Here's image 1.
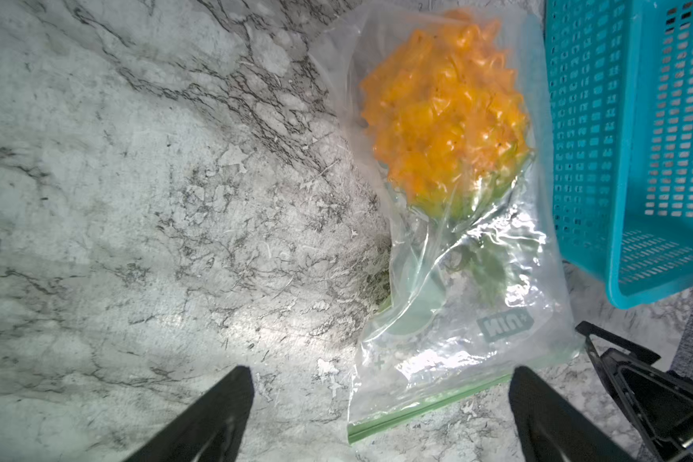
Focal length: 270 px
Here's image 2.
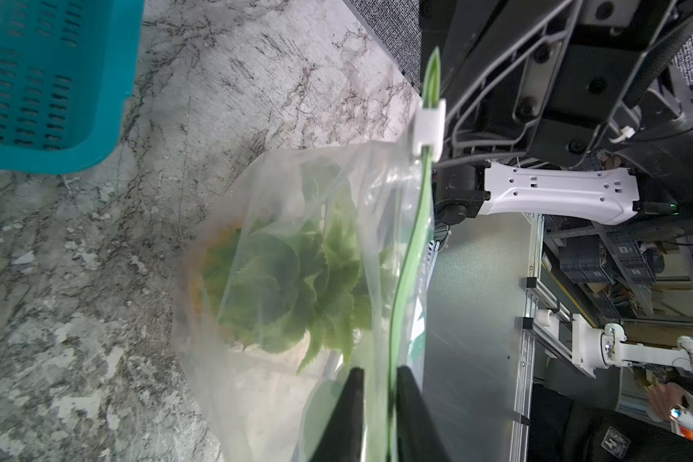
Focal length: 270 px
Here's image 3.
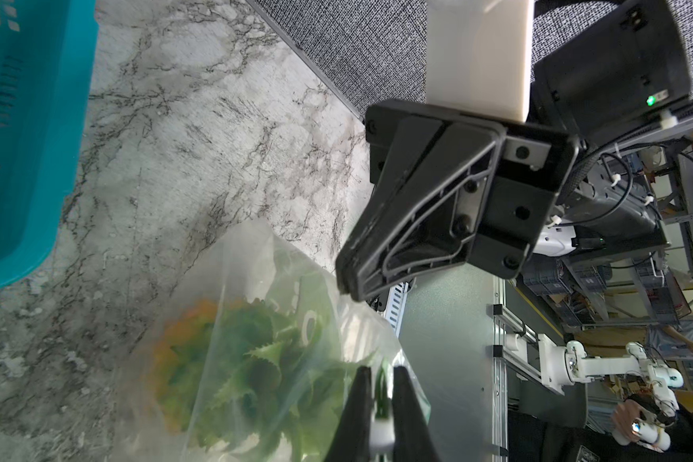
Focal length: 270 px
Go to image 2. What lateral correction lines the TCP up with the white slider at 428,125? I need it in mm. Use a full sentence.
Laterally, the white slider at 428,125 lies away from the gripper tips by 15 millimeters to the right.
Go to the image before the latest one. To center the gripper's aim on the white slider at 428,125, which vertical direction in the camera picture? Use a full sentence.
To aim directly at the white slider at 428,125, the end effector must shift, in its own camera frame, up.
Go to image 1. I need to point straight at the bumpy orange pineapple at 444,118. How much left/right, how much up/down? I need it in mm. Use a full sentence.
You point straight at the bumpy orange pineapple at 444,118 after moving 42 millimeters to the right and 71 millimeters up.
